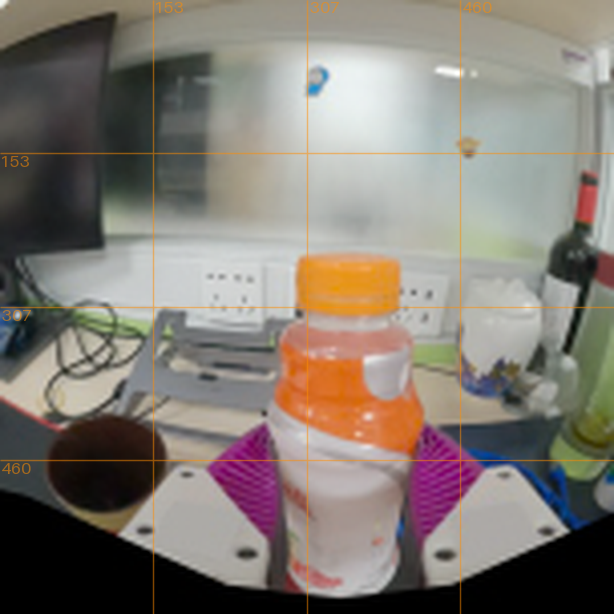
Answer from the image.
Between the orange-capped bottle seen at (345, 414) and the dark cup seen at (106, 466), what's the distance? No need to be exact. about 22cm
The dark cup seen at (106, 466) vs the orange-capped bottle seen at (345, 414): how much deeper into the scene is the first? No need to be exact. about 11cm
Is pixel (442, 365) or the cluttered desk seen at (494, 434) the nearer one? the cluttered desk seen at (494, 434)
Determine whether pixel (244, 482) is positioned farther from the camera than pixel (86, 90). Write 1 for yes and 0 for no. 0
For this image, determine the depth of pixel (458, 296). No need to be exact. about 43cm
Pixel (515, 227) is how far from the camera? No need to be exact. about 41cm
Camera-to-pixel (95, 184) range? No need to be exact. about 37cm
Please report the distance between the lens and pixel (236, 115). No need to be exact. about 39cm
